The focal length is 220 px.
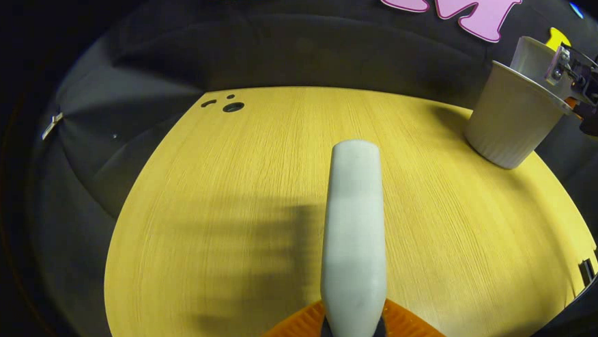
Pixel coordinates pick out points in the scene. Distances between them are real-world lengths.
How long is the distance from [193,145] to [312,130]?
25.2 centimetres

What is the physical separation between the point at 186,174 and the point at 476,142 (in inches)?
24.56

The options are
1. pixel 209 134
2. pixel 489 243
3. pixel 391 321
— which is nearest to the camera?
pixel 391 321

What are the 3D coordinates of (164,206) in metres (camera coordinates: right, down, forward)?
(-0.227, 0.057, 0.310)

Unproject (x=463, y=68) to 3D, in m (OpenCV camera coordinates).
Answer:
(0.446, -0.371, 0.449)

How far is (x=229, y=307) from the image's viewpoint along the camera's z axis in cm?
19.4

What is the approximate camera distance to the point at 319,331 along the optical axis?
0.080 metres

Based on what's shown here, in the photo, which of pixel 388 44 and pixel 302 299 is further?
pixel 388 44

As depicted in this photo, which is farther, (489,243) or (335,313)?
(489,243)

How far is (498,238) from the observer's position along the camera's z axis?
223 mm

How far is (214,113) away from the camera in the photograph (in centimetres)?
52.9

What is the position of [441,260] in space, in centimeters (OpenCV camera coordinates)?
(18.2, 13.4, 21.5)

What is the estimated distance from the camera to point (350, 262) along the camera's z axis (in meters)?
0.098

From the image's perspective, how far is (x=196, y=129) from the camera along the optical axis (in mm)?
473

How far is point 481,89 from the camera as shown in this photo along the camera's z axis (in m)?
0.490

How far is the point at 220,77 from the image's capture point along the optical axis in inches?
23.19

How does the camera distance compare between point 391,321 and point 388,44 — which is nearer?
point 391,321

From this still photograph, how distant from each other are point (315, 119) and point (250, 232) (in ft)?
1.037

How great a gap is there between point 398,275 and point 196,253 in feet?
0.858

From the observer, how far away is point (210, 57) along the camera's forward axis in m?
0.523

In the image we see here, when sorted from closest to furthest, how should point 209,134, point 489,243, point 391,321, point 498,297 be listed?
point 391,321, point 498,297, point 489,243, point 209,134

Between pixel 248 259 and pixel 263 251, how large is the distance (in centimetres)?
2.1

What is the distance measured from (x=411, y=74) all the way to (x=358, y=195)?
1.944ft
